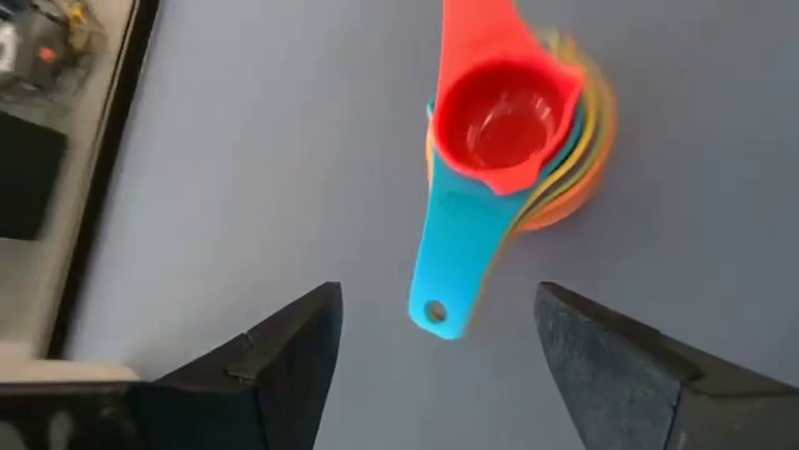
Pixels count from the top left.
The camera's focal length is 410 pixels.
**Question:** Along the direction of approach, how far does the teal handle lie ahead of the tips, in millimetres? Just the number.
**Answer:** 63

**Question:** Left/right offset of the teal handle with respect to the end effector, in millimetres? Just the number. Count right as positive.
**Answer:** 10

